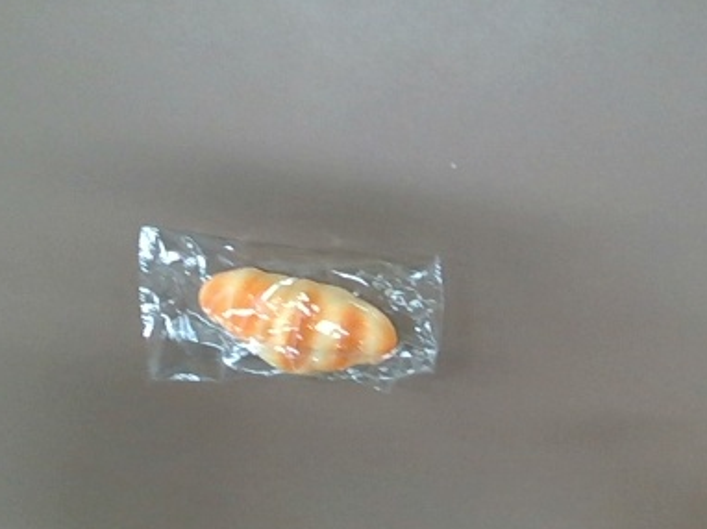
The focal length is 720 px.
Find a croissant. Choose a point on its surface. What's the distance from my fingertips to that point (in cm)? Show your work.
Where the fingertips would meet: pixel (314, 517), depth ≈ 16.3 cm
Croissant: pixel (302, 324), depth ≈ 46.1 cm
Forward = object depth - fingertip depth = 46.1 - 16.3 = 29.8 cm
Right of the fingertips ≈ -3.0 cm
Down from the fingertips ≈ -2.9 cm
Straight-line distance = √(forward² + right² + down²) = √(29.8² + (-3.0)² + (-2.9)²) = 30.1 cm
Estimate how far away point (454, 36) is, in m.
0.445
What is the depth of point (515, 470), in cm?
53.4
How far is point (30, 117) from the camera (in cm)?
46.0
